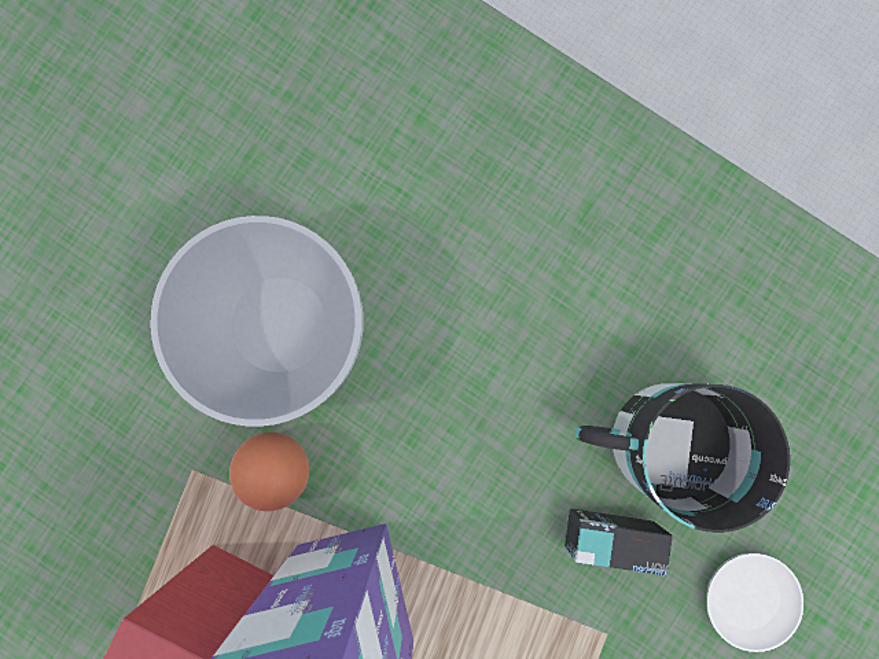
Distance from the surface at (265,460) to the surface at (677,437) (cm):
30.7 cm
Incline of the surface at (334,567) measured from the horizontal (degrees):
90 deg
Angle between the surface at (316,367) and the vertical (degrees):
49 deg
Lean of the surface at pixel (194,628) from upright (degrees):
0 deg
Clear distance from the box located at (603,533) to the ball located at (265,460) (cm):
20.0 cm
